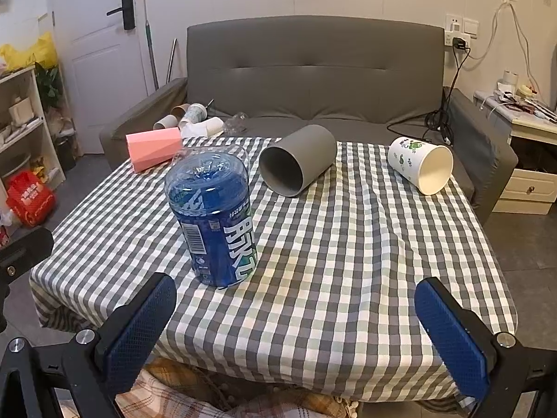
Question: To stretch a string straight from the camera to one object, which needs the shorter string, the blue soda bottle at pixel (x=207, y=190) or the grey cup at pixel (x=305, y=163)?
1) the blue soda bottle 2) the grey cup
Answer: 1)

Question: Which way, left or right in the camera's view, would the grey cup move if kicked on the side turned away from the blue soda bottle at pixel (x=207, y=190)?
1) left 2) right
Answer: 1)

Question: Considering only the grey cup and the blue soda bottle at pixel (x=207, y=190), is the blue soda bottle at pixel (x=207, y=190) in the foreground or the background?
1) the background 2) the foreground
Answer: 2)

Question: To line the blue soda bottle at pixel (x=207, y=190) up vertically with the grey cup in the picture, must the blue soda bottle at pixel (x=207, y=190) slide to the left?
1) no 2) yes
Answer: 1)

